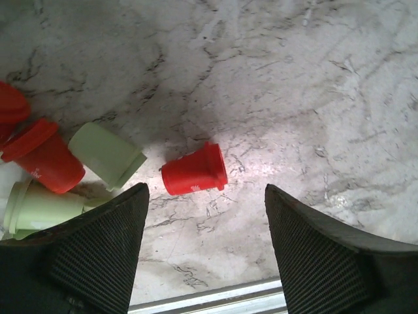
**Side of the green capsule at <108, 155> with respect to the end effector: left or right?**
left

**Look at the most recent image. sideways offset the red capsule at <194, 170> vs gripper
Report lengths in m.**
left 0.003 meters

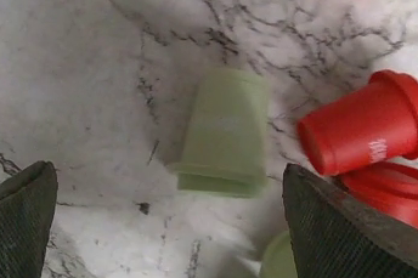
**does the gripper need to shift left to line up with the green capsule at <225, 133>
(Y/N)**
N

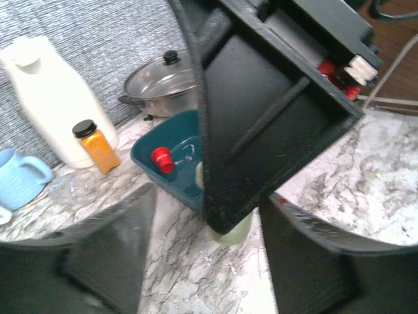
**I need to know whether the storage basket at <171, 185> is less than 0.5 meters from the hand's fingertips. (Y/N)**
Y

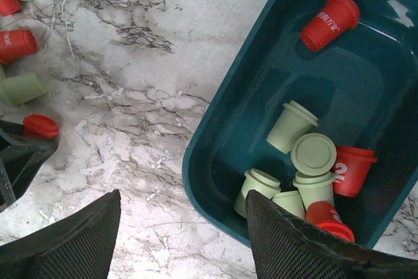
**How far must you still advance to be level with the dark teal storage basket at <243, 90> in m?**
about 0.158 meters

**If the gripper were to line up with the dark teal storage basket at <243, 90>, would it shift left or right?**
right

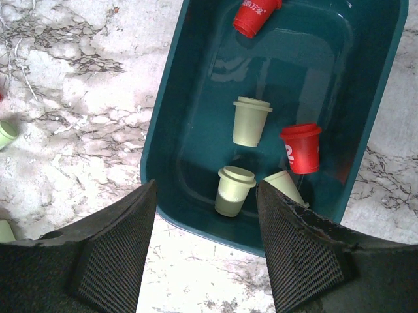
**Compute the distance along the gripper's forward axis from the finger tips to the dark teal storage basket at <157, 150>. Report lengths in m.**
about 0.069 meters

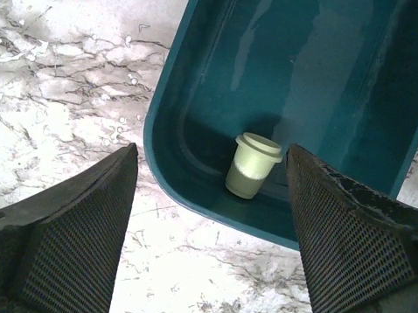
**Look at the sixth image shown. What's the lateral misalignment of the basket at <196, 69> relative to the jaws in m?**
left 0.010 meters

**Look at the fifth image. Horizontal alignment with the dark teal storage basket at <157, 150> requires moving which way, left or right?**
left

